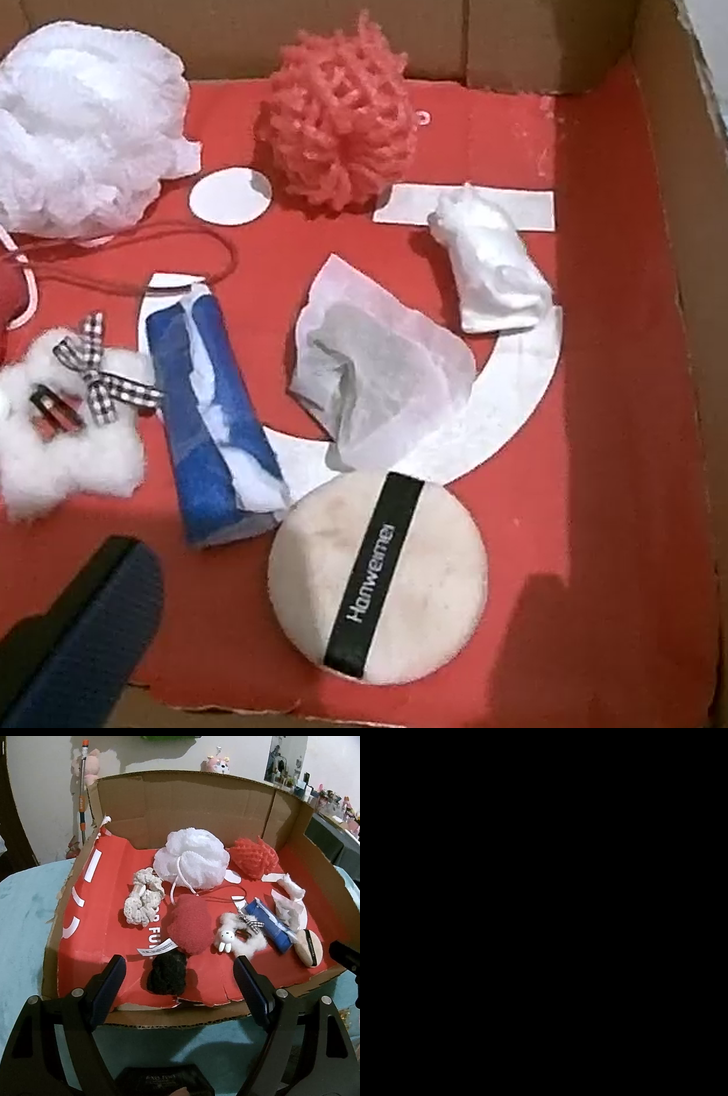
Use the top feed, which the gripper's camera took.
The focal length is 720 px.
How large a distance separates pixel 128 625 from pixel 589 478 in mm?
132

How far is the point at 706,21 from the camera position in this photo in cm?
98.0

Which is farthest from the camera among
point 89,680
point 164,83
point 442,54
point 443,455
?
point 442,54

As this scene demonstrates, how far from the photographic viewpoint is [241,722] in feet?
0.47

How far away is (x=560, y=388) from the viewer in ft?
0.68

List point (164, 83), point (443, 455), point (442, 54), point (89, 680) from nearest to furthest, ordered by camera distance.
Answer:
1. point (89, 680)
2. point (443, 455)
3. point (164, 83)
4. point (442, 54)

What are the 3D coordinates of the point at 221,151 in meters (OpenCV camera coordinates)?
(-0.060, -0.086, 0.280)

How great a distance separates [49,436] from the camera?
19.6 cm

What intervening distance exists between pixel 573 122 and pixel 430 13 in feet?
0.24

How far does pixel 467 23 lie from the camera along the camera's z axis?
0.874 ft

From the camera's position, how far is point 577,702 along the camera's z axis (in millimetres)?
152

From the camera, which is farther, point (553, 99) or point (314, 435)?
point (553, 99)

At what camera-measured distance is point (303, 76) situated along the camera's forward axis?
0.22m

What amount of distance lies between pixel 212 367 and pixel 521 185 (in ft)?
0.45

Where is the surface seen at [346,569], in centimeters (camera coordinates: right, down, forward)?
(-0.5, 5.0, 16.8)

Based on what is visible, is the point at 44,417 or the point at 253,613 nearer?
the point at 253,613

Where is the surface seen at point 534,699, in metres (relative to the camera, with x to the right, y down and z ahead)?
(0.039, 0.081, 0.154)

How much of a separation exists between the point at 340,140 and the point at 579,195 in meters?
0.09

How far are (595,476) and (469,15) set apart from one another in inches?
7.47

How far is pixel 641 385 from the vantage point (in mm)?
187

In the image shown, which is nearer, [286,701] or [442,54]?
[286,701]

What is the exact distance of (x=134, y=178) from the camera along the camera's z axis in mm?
236

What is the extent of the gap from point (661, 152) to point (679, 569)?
0.13 metres
